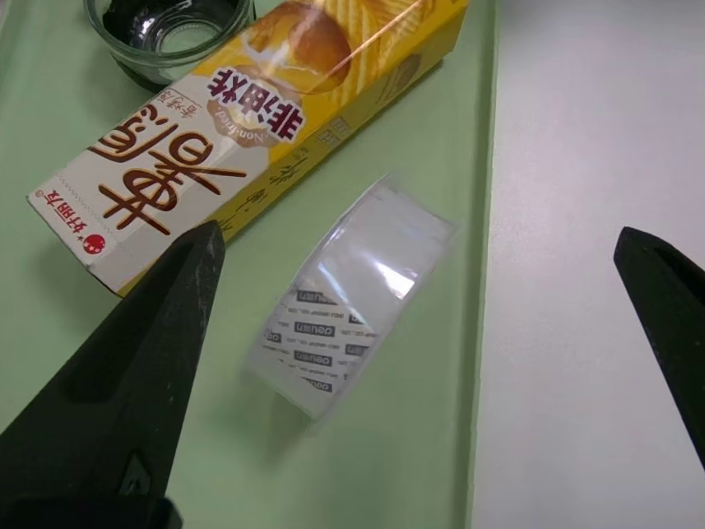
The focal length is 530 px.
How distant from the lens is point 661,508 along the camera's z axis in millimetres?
248

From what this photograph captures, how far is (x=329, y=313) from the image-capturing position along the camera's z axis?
0.172 metres

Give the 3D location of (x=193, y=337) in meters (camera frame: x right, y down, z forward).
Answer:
(-0.030, 0.014, 0.104)

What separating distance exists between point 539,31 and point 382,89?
0.409 ft

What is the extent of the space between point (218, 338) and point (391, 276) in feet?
0.404

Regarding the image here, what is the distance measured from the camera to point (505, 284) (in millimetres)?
273

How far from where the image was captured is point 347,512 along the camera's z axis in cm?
24.4

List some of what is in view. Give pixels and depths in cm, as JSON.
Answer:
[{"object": "box", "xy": [251, 122], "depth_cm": 22.5}, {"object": "roll", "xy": [349, 294], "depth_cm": 17.1}, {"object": "dish", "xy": [164, 11], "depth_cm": 28.8}]

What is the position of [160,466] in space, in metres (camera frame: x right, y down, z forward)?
(-0.031, 0.032, 0.087)

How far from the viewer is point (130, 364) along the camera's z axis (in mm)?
83

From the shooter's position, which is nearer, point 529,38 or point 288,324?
point 288,324

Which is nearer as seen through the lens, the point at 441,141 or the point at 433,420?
the point at 433,420

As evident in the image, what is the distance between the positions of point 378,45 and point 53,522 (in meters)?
0.222

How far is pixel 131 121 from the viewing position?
0.730 feet

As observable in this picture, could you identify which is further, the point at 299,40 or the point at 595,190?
the point at 595,190

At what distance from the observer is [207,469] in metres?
0.248

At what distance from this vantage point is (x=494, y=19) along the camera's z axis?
1.003ft

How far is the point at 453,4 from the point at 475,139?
7.2 cm
